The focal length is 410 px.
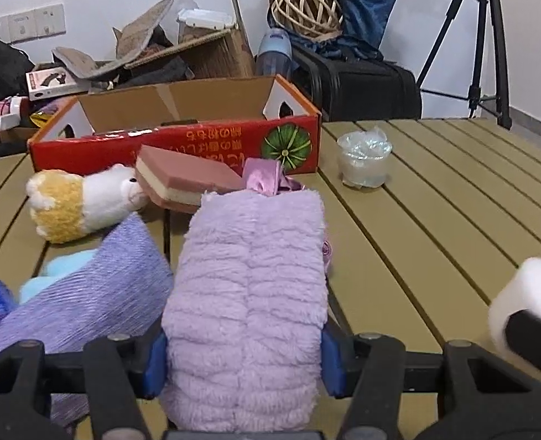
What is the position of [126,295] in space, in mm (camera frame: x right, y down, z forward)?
(-78, 41, 215)

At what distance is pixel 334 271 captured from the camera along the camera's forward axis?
32.6cm

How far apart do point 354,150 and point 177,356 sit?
1.161ft

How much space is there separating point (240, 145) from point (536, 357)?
14.23 inches

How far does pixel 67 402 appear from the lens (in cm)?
18.6

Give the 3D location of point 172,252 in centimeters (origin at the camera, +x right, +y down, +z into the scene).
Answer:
(-8.5, 2.8, 34.9)

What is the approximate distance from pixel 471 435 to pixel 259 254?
0.09 metres

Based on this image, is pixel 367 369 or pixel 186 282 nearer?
pixel 367 369

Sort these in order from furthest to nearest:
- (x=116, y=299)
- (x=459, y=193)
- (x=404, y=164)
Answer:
1. (x=404, y=164)
2. (x=459, y=193)
3. (x=116, y=299)

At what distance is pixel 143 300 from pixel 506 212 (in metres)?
0.39

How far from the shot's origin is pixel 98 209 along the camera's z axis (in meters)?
0.35

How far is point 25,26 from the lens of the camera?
0.93 meters

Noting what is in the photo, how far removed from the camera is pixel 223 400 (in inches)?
4.40

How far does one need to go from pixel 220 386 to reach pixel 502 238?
1.137 ft

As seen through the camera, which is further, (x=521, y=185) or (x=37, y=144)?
(x=521, y=185)

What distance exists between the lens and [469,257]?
33.7 cm

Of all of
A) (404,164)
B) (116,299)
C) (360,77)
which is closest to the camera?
(116,299)

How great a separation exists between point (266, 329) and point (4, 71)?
108.4 centimetres

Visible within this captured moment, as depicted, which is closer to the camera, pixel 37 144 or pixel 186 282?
pixel 186 282

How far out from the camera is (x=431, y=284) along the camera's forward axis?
30.8cm

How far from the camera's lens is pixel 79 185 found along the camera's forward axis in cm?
34.7

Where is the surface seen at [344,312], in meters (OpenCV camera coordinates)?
(0.053, 0.066, 0.285)

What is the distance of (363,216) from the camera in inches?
15.71
